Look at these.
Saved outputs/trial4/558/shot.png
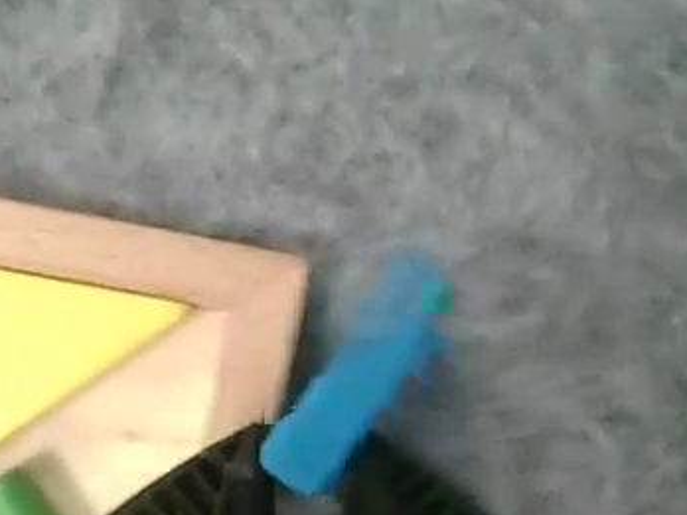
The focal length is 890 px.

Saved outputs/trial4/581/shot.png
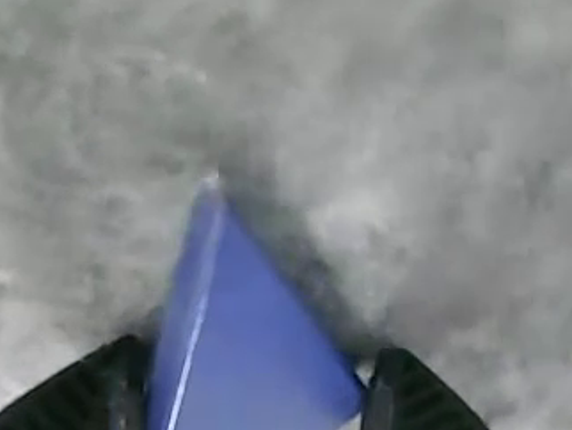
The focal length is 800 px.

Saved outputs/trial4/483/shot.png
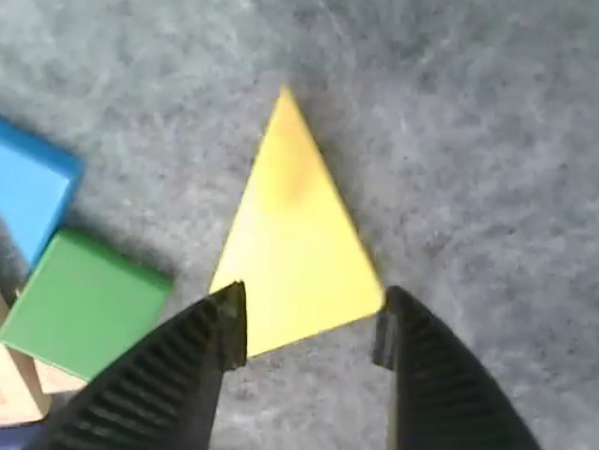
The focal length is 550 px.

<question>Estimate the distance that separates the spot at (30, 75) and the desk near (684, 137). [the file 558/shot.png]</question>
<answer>0.099 m</answer>
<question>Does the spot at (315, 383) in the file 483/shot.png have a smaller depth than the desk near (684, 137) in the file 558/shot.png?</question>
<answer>no</answer>
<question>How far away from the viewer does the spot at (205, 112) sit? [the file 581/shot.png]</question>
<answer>0.088 m</answer>
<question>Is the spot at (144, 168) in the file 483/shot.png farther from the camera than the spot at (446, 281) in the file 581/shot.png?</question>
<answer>yes</answer>
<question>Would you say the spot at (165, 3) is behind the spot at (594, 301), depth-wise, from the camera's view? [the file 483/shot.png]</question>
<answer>no</answer>
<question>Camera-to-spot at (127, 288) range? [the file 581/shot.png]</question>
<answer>0.104 m</answer>
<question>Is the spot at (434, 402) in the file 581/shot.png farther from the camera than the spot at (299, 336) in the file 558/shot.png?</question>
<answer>no</answer>
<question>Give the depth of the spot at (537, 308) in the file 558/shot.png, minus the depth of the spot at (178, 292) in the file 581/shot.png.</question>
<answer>0.034 m</answer>
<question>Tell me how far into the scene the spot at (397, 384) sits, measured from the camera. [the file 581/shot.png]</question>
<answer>0.111 m</answer>
